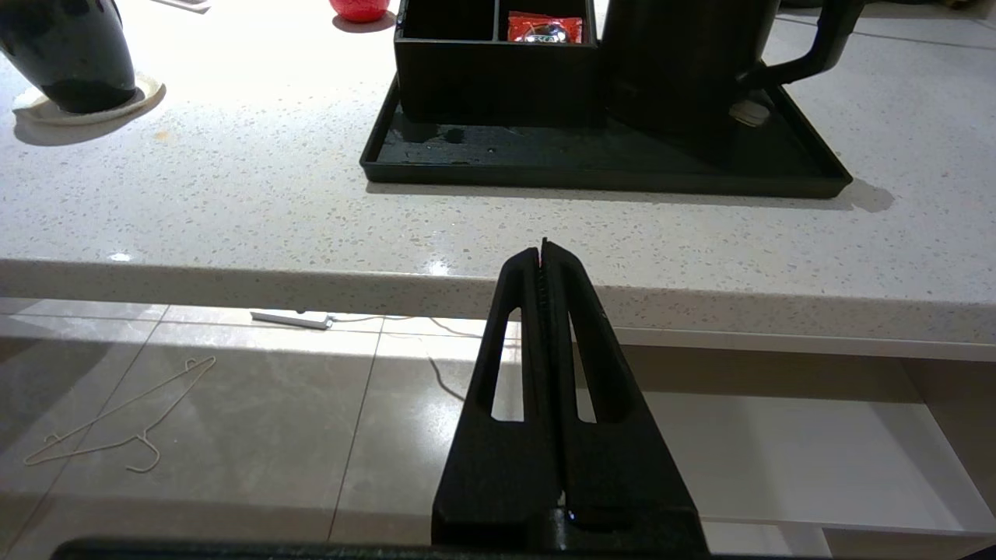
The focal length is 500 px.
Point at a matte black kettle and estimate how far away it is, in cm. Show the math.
Location: (682, 45)
Edges: (604, 65), (832, 65)
Apparent span = 832 − 604 = 228 px
Physical span ≈ 16.2 cm
Distance from the camera = focal length × physical span / apparent span = 500 × 16.2 / 228 = 35.5 cm
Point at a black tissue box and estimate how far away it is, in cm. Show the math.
Location: (475, 78)
Edges: (397, 63), (597, 63)
Apparent span = 597 − 397 = 200 px
Physical span ≈ 15.9 cm
Distance from the camera = focal length × physical span / apparent span = 500 × 15.9 / 200 = 39.8 cm
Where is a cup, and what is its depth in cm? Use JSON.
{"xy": [64, 45], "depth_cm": 39.1}
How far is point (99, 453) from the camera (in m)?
1.121
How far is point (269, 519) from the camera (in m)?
1.031
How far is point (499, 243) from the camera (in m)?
0.318
